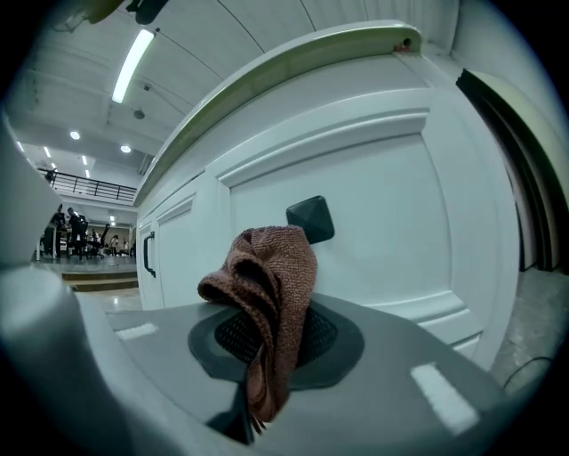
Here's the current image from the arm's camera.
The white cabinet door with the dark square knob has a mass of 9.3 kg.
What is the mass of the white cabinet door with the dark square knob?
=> 9.3 kg
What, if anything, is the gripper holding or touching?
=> A brown cloth.
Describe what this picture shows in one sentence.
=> A fisheye wrist-camera view shows a gripper with a crumpled brown cloth in front of a white panelled cabinet with dark handles, with a large room and people in the background.
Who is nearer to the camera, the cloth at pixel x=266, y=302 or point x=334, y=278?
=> cloth at pixel x=266, y=302
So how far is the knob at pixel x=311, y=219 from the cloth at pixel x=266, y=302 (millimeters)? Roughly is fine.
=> 61
